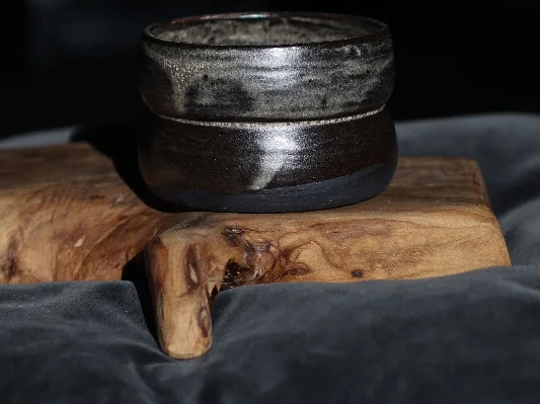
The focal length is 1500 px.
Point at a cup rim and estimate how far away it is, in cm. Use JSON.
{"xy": [335, 17], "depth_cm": 66.5}
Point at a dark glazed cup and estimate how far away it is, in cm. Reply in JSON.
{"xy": [267, 111], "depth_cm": 58.1}
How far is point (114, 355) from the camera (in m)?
0.535
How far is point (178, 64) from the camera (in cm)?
58.5
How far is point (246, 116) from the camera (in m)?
0.583
